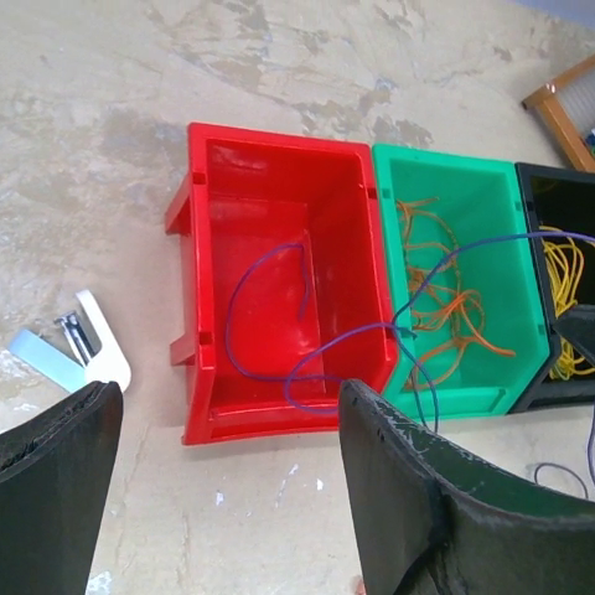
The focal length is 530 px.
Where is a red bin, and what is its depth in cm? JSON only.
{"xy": [279, 189], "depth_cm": 37.8}
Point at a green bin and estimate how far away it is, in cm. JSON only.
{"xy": [472, 185], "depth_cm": 39.1}
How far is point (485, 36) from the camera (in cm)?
52.5
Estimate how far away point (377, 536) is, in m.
0.10
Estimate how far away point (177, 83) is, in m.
0.39
